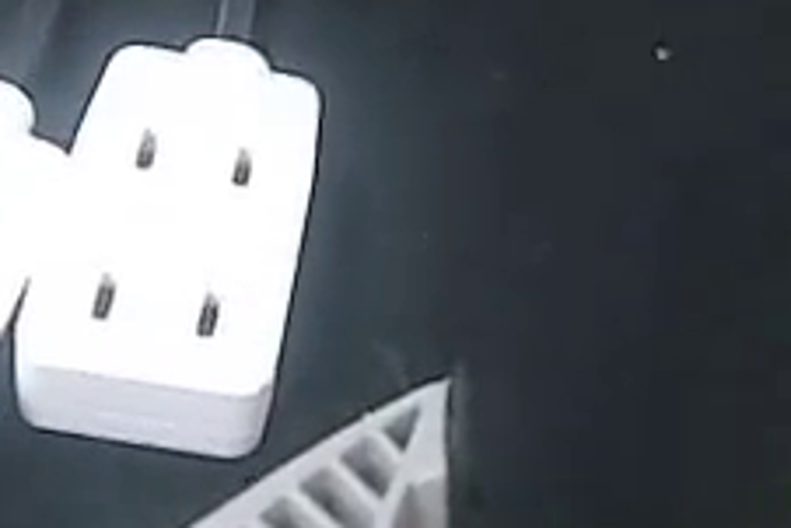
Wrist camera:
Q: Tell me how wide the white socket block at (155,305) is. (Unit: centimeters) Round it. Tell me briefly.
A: That'd be about 3 cm.
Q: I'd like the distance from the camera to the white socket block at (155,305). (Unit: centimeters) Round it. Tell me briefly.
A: Estimated at 19 cm.
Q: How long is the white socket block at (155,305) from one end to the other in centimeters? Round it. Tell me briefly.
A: About 5 cm, I think.
